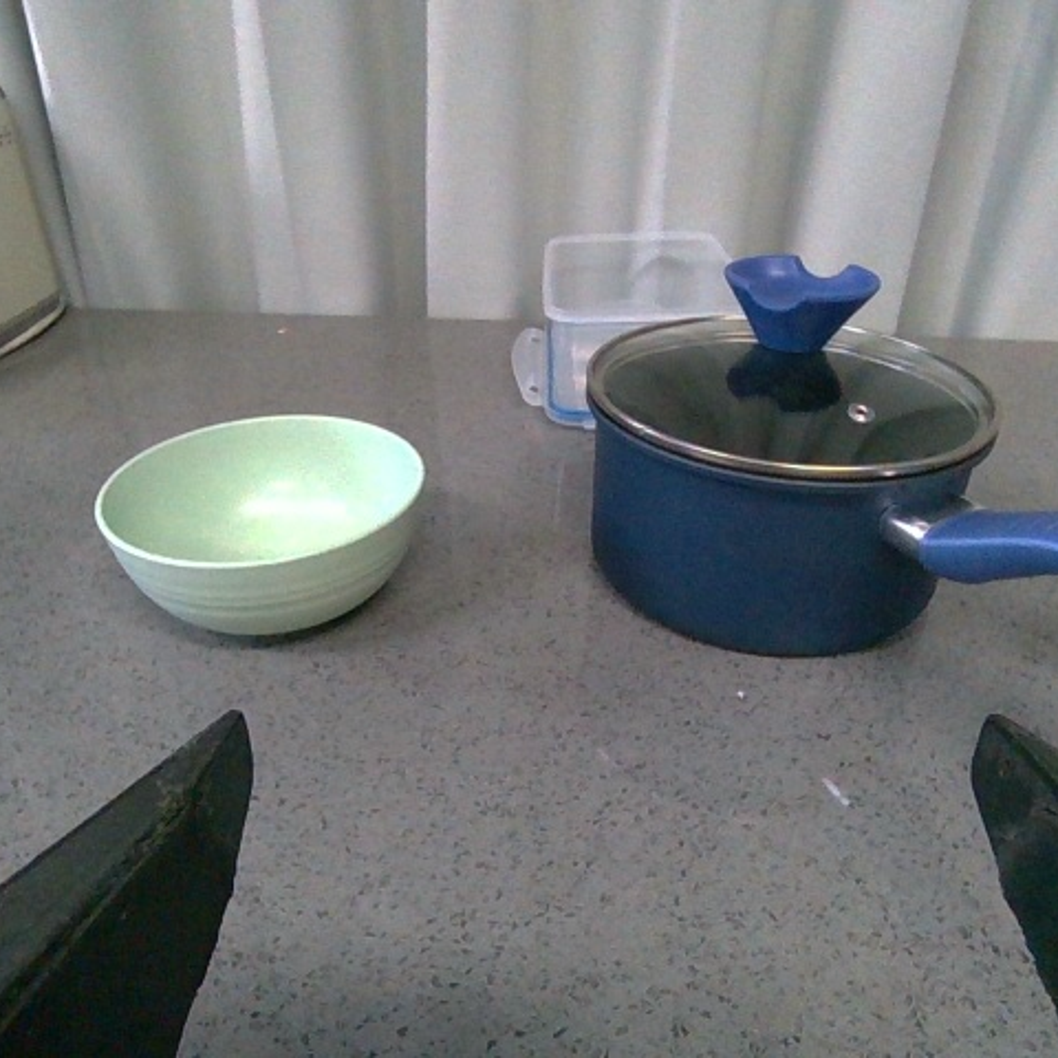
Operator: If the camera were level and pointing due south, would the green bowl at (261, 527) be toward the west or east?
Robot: east
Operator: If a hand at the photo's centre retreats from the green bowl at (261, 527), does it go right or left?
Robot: right
